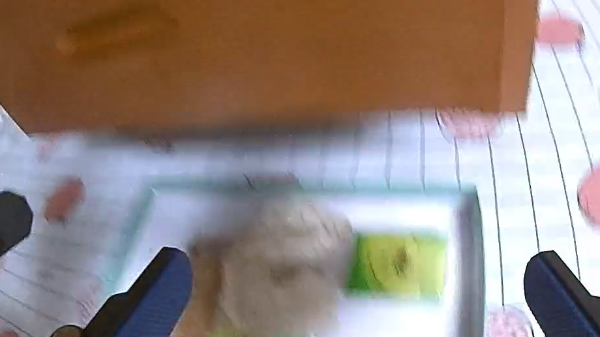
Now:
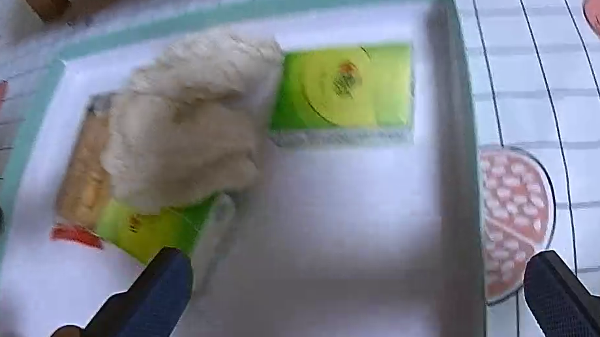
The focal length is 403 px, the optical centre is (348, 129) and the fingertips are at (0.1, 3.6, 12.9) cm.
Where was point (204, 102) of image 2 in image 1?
[300, 270]
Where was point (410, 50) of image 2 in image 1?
[446, 242]
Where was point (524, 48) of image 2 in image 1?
[527, 229]
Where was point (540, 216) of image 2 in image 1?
out of view
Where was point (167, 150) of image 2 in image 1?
[272, 301]
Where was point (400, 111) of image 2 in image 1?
[437, 286]
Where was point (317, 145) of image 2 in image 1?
[378, 304]
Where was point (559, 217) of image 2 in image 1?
out of view
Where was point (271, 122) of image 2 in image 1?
[347, 287]
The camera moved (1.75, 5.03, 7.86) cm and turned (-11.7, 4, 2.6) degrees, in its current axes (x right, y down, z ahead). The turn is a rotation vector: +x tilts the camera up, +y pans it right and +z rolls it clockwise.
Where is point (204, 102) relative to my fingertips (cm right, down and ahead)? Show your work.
Same point in image 1: (300, 270)
Lens distortion: too large to triangulate
Estimated depth ≈ 17.9 cm
Right of the camera ≈ -6.7 cm
Down from the camera ≈ -1.3 cm
From the fingertips = (right, down, depth) − fingertips = (-6.7, -1.3, 17.9) − (0.1, 3.6, 12.9) = (-6.8, -4.9, 5.0) cm
Between the fingers? no
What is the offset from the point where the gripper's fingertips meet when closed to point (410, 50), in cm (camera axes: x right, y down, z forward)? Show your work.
Same point in image 1: (446, 242)
Lens distortion: too large to triangulate
Estimated depth ≈ 18.0 cm
Right of the camera = (x − centre x) × depth / focal length = (410 − 348) × 18.0 / 403 = 2.8 cm
Down from the camera = (y − centre y) × depth / focal length = (50 − 129) × 18.0 / 403 = -3.5 cm
From the fingertips = (right, down, depth) − fingertips = (2.8, -3.5, 18.0) − (0.1, 3.6, 12.9) = (2.7, -7.1, 5.1) cm
Between the fingers? no
